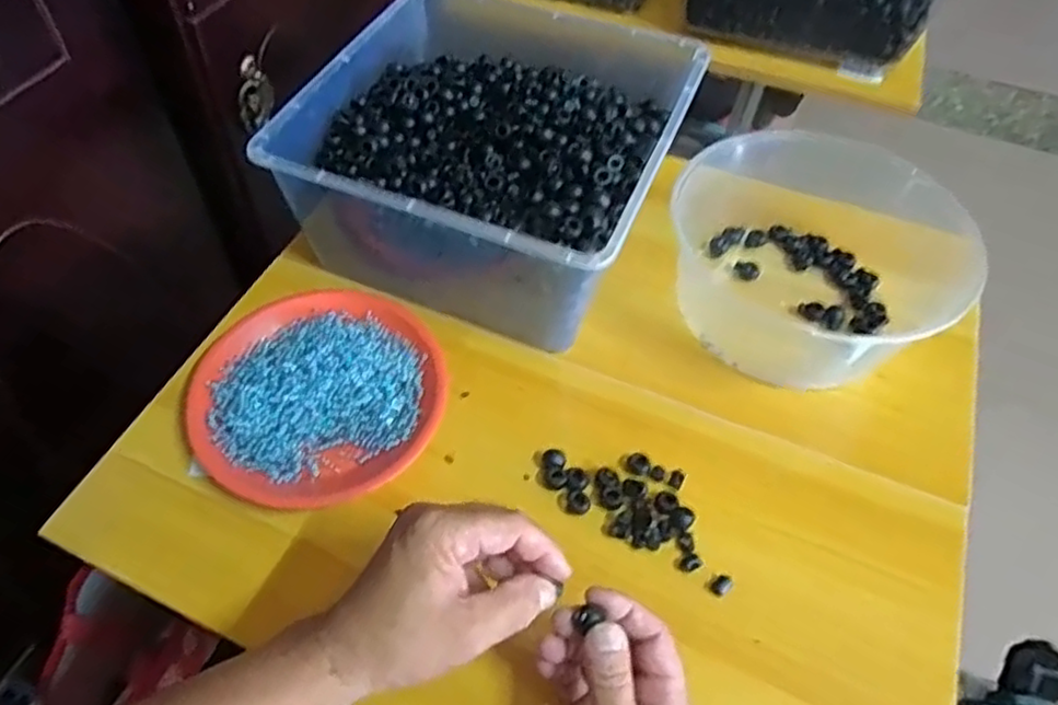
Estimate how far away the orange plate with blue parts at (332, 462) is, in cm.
56.8
